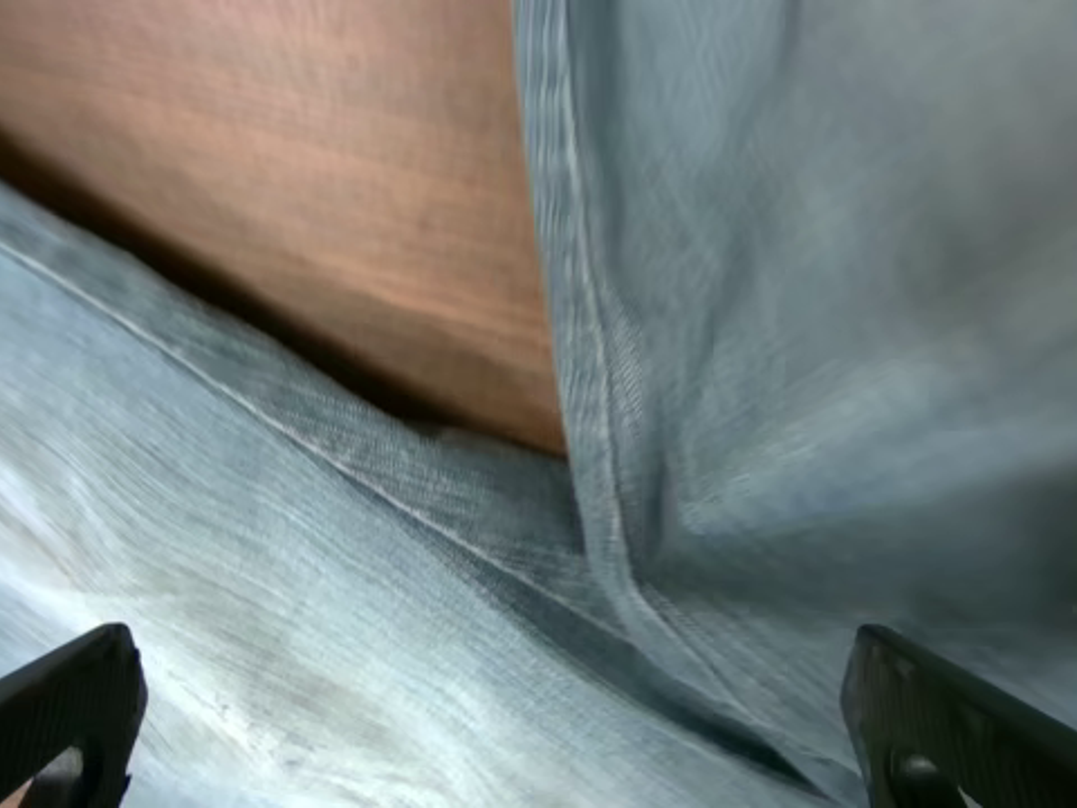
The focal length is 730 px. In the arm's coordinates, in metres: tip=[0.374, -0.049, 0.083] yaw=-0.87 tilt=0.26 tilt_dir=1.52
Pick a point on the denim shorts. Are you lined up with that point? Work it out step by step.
Denim shorts: pixel (873, 194)
Spot straight below the gripper: (564, 445)
Offset right in the picture ≈ 0.063 m
Offset up in the picture ≈ 0.061 m
Picture right, in the arm's axes = (cos(yaw), sin(yaw)) = (cos(-0.87), sin(-0.87)) = (0.645, -0.764)
Picture up, in the arm's axes = (-sin(yaw), cos(yaw)) = (0.764, 0.645)
Move = offset right · picture right + offset up · picture up = 0.063 · (0.645, -0.764) + 0.061 · (0.764, 0.645) = (0.087, -0.009) m
Goal = tip + move = (0.374, -0.049) + (0.087, -0.009) = (0.461, -0.058) m
Length of the move = √(0.087² + (-0.009)²) = 0.087 m
Lined up (within 0.02 m)? 0.087 ≥ 0.02, so no
